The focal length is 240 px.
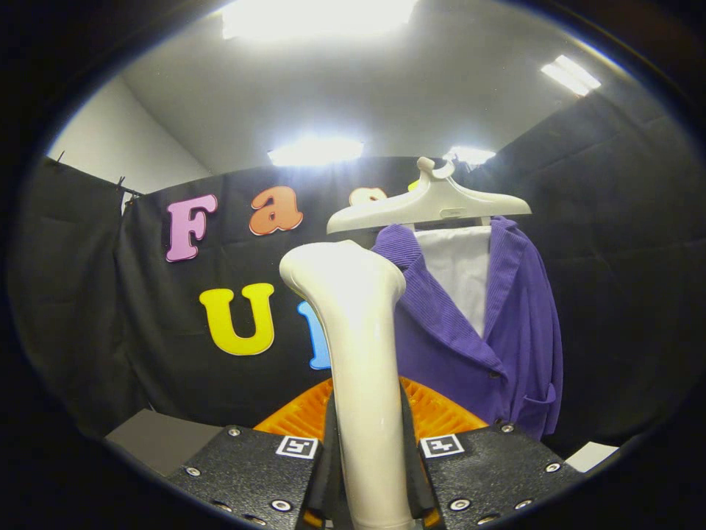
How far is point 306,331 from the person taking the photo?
0.884m

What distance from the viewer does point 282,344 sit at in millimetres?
854

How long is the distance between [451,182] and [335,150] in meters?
2.854

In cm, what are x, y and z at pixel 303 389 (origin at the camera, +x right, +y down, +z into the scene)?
(-20.4, 55.9, 81.9)

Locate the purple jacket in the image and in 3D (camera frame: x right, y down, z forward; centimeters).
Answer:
(515,324), at (25.7, 10.6, 30.8)

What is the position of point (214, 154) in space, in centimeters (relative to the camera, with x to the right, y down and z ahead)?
(-166.7, -152.0, 223.4)

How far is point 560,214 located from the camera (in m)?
0.588

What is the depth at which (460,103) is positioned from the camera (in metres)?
1.828

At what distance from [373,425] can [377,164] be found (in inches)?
49.65

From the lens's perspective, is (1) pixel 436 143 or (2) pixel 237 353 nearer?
(2) pixel 237 353

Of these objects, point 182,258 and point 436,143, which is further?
point 436,143

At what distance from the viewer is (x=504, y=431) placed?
0.053 meters

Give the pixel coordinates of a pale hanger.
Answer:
[431,202]

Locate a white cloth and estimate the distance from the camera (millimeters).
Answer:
(460,272), 347 millimeters

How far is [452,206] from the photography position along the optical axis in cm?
38.0

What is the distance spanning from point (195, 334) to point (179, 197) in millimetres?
705

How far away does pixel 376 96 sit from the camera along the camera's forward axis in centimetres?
178.9

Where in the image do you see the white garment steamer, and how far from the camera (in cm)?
(357, 353), 11.3 cm

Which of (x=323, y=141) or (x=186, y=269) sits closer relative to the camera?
(x=186, y=269)

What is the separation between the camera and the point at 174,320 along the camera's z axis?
0.759 m

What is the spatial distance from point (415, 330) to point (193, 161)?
300.4 centimetres
